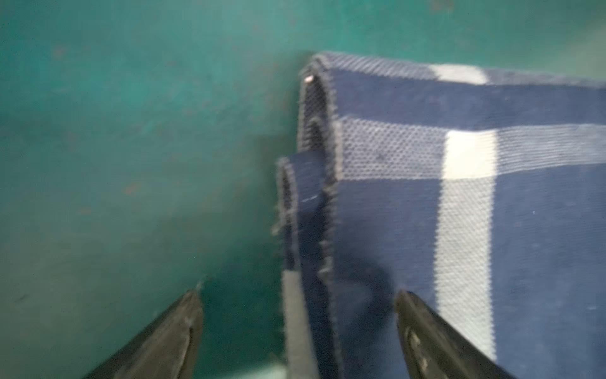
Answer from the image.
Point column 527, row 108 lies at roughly 4 inches from the camera.
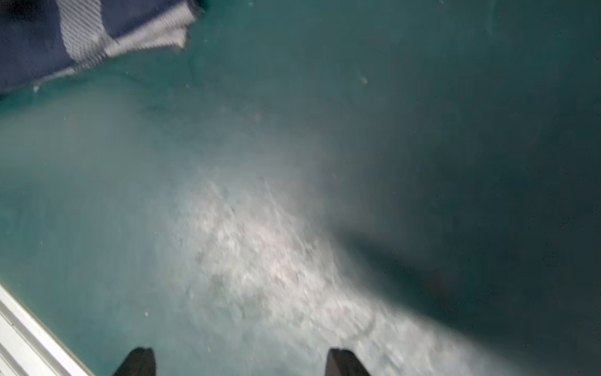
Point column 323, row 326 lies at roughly 6 inches from the camera.
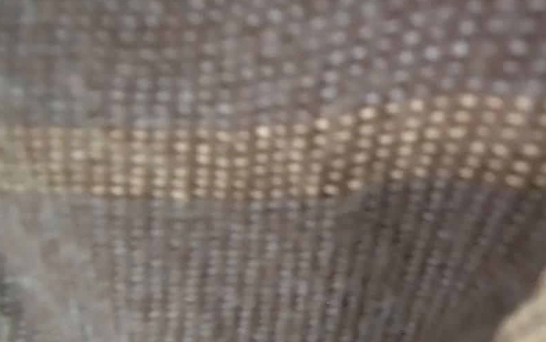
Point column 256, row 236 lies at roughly 3 inches from the camera.
